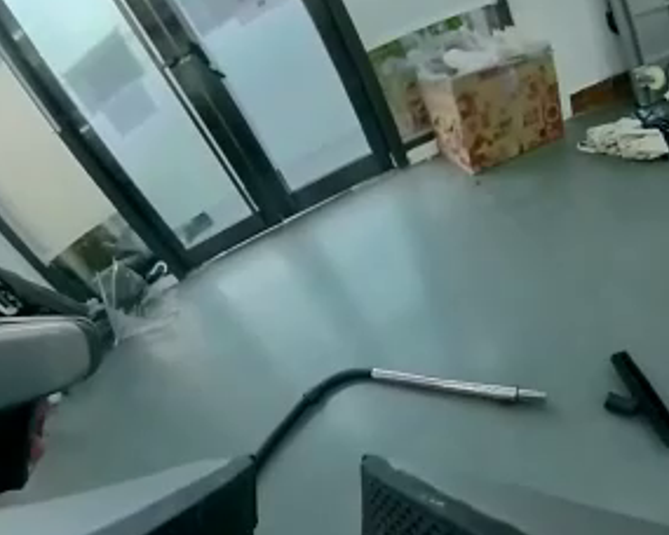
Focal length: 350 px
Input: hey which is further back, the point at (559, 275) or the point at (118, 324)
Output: The point at (118, 324)
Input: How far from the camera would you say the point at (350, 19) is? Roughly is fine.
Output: About 1.7 m
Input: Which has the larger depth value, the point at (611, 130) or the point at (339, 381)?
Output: The point at (611, 130)
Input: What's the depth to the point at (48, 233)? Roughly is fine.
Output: About 2.0 m
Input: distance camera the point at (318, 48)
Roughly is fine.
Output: About 1.8 m
